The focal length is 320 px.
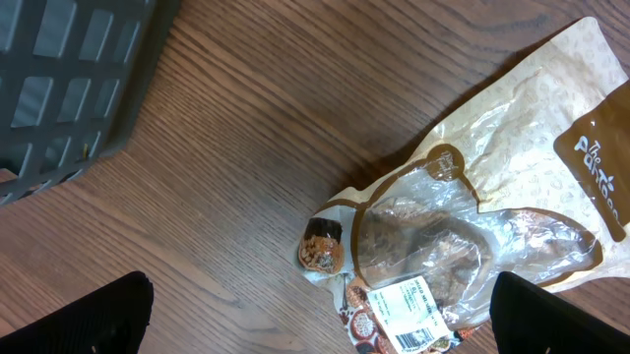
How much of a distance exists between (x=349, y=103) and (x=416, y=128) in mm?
48

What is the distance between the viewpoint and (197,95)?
0.788 ft

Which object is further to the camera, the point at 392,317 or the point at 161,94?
the point at 161,94

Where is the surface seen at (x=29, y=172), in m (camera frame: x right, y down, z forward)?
(-0.153, -0.003, 0.168)

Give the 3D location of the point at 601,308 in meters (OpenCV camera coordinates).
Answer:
(0.194, 0.088, 0.215)

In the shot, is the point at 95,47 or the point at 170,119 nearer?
the point at 95,47

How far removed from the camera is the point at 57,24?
0.458 feet

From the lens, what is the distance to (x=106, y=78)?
189 mm

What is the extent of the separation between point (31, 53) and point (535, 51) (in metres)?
0.256

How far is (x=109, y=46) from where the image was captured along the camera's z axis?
0.177 metres

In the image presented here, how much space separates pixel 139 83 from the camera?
228 millimetres

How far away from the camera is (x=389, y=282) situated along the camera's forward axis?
0.693 ft

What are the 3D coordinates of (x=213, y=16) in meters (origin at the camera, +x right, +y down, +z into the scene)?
(-0.074, -0.116, 0.227)

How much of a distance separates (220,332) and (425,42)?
282mm

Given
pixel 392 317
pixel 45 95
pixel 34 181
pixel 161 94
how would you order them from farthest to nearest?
1. pixel 161 94
2. pixel 392 317
3. pixel 34 181
4. pixel 45 95

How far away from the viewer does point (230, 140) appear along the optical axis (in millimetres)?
242

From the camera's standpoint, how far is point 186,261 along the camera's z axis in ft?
0.888

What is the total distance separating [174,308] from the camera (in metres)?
0.283

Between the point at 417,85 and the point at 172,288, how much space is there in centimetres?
25.9

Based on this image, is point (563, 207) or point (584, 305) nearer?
point (563, 207)

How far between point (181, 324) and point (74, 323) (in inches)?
9.92

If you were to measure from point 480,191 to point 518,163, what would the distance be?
0.025 meters

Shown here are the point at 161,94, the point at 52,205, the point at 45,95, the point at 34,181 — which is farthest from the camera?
the point at 52,205
